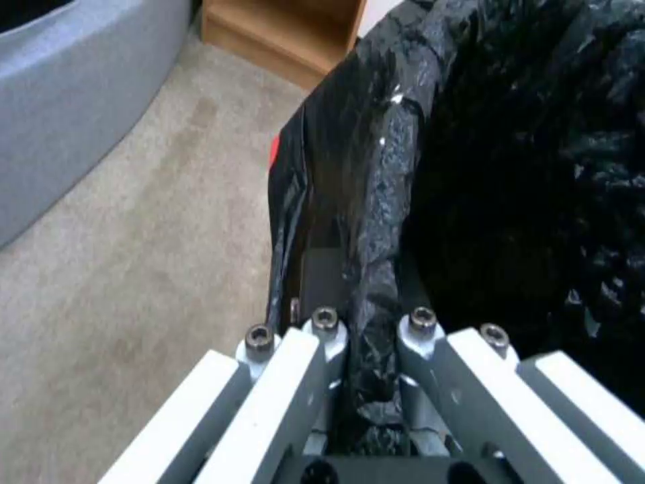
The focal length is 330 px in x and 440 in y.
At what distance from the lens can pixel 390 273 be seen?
96 mm

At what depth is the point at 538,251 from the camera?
0.703 ft

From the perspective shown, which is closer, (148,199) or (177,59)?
(148,199)

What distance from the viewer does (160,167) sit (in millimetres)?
614

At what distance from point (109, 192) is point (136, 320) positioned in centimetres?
19.8

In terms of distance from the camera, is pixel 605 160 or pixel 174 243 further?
pixel 174 243

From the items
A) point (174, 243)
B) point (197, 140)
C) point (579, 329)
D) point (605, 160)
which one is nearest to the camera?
point (605, 160)

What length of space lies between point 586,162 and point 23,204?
2.052 feet

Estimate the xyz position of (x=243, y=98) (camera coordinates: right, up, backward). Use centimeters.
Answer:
(-20.3, 26.6, -81.7)

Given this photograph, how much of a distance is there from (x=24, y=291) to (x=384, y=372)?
21.19 inches

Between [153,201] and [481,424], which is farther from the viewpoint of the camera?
[153,201]

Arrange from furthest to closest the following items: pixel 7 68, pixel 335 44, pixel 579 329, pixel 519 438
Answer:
pixel 335 44, pixel 7 68, pixel 579 329, pixel 519 438

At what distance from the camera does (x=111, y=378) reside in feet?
1.35

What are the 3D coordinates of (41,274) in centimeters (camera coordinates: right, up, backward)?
(-39.2, -3.5, -44.7)

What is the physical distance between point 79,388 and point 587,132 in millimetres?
523

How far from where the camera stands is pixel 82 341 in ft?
1.39

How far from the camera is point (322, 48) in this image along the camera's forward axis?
95.0 cm

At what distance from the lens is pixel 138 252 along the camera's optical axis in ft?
1.68

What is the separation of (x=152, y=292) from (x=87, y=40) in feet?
0.94

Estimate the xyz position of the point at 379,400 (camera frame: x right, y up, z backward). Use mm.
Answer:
(14, -31, -85)

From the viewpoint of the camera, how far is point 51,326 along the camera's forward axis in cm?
41.9

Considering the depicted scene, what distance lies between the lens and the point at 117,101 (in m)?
0.57

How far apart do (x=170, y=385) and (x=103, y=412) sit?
0.07m
